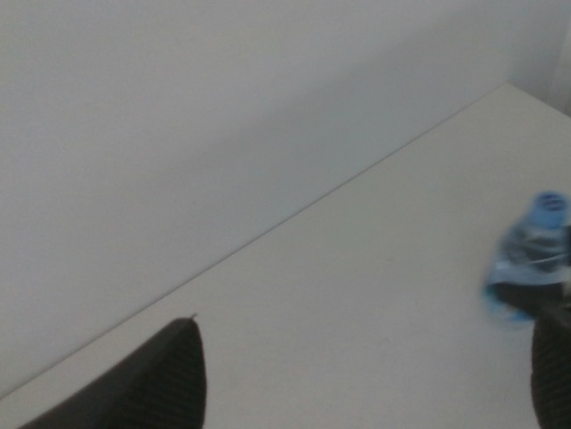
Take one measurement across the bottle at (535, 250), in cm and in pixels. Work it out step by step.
Actual size ≈ 12.7 cm
Edge pixels: (512, 321), (555, 192)
Size in pixels = √((555 − 512)² + (321 − 192)²) = 136 px
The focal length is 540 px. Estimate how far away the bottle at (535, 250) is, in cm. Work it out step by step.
Distance = focal length × actual size / size in pixels = 540 × 12.7 / 136 = 50.4 cm
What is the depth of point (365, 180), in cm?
76.3
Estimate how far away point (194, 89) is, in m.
0.50
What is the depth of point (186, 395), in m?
0.11
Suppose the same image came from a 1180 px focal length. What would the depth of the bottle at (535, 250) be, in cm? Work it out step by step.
Distance = focal length × actual size / size in pixels = 1180 × 12.7 / 136 = 110.2 cm
